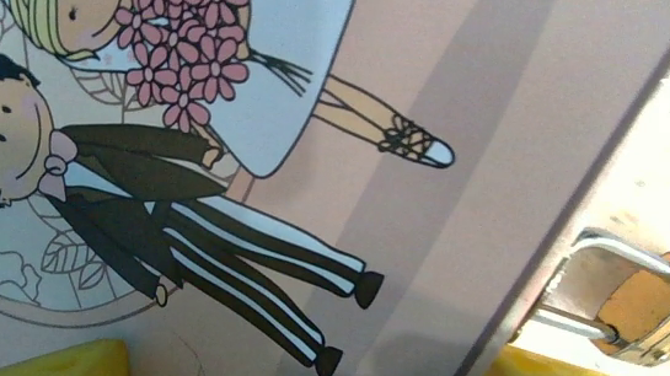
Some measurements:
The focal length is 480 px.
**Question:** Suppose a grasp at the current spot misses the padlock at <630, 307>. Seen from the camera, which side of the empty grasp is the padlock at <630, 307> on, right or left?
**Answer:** Right.

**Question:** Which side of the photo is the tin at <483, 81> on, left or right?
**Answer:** Right.

